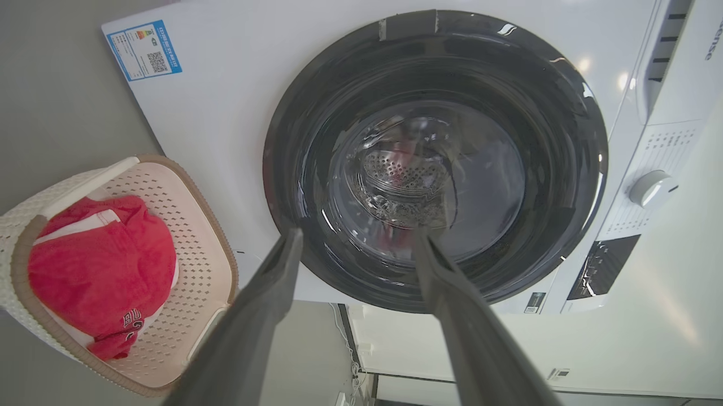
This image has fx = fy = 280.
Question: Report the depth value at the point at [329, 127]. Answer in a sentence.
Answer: The point at [329, 127] lies at roughly 40.8 centimetres from the camera.

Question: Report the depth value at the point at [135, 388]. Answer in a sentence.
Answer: The point at [135, 388] lies at roughly 35.6 centimetres from the camera.

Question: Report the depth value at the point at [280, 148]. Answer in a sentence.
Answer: The point at [280, 148] lies at roughly 42.1 centimetres from the camera.

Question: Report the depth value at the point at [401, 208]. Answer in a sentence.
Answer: The point at [401, 208] lies at roughly 51.7 centimetres from the camera.

